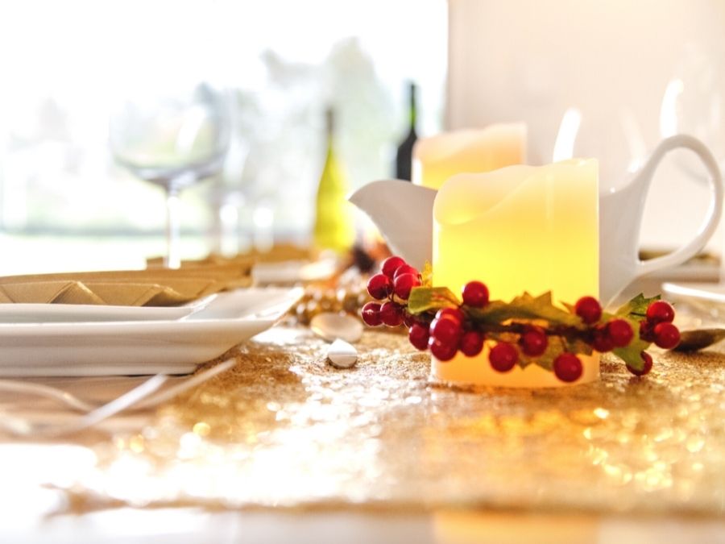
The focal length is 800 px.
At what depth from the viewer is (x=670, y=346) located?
43 centimetres

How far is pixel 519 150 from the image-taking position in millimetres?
711

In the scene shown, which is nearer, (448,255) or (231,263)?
(448,255)

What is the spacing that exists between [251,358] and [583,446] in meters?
0.26

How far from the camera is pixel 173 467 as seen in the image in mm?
277

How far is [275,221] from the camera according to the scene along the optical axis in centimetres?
294

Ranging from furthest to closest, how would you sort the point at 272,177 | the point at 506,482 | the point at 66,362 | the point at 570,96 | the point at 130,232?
1. the point at 130,232
2. the point at 570,96
3. the point at 272,177
4. the point at 66,362
5. the point at 506,482

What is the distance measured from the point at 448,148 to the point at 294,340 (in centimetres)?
23

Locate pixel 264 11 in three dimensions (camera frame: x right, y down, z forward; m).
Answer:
(-0.34, -0.90, 2.76)

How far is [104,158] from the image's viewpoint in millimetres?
2682

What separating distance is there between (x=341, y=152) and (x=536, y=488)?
2.81 metres

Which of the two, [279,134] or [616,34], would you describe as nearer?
[616,34]

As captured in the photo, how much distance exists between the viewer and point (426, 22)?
2881 mm

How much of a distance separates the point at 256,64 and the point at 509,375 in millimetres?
2534

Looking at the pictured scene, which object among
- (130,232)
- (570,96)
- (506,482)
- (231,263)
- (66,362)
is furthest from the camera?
(130,232)

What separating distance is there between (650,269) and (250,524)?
36 centimetres

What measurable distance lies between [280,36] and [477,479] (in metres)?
2.71

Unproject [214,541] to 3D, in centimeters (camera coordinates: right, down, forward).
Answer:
(-4, 8, 23)

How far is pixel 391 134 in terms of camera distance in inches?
120

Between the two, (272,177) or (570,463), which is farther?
(272,177)

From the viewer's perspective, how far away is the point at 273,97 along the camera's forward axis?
2.84 m

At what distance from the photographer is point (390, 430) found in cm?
32

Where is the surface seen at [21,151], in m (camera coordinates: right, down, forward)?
(-1.14, -0.40, 2.67)
